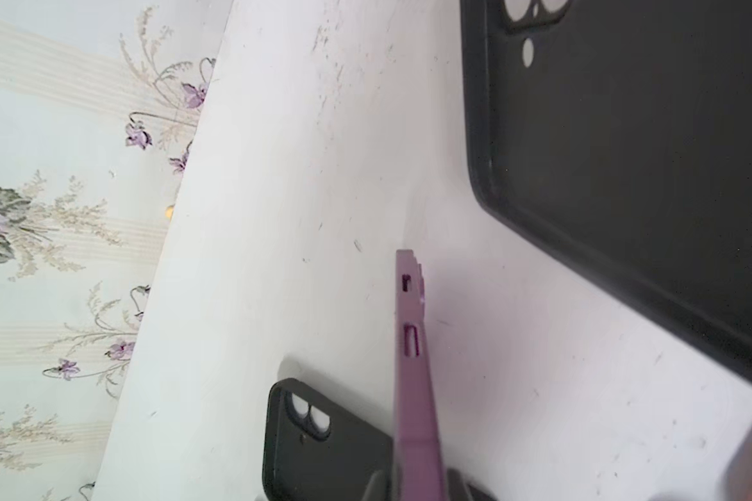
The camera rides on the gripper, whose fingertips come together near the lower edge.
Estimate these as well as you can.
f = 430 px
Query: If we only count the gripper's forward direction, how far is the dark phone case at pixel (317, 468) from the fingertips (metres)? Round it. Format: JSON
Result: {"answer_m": 0.10}
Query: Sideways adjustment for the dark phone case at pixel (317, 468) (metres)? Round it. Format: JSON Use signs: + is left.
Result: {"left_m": 0.06}
